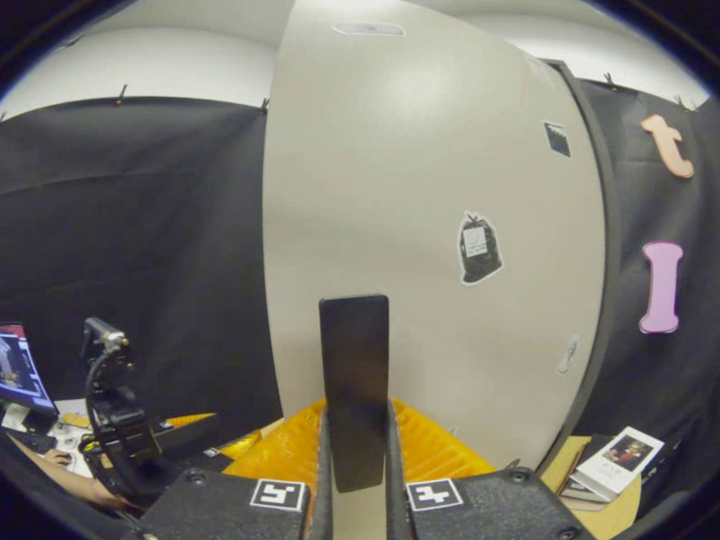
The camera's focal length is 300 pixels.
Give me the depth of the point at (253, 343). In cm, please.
94.3 cm
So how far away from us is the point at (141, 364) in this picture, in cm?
65.6 cm
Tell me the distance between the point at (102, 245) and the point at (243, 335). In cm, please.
58.1 cm
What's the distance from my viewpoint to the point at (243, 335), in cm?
92.0 cm
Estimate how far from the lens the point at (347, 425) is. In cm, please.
12.3 cm
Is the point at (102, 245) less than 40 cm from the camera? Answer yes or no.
No
